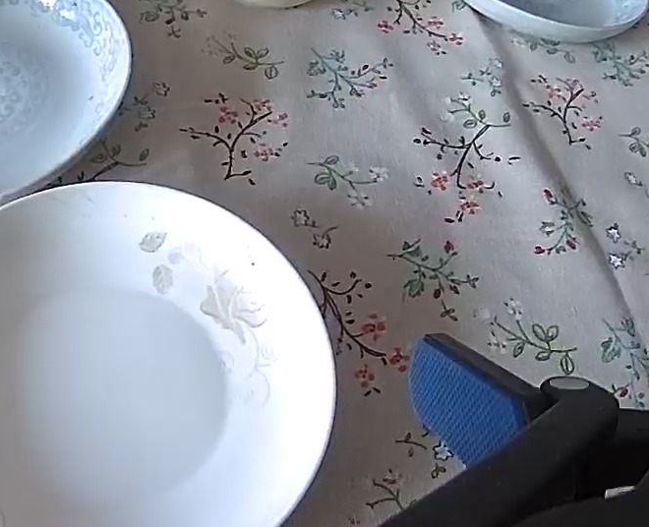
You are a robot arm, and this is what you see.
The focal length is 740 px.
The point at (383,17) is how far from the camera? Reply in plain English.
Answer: The point at (383,17) sits 42.4 centimeters from the camera.
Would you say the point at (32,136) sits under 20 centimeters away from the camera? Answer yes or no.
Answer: No
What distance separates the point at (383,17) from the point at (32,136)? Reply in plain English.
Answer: The point at (383,17) and the point at (32,136) are 21.9 centimeters apart.
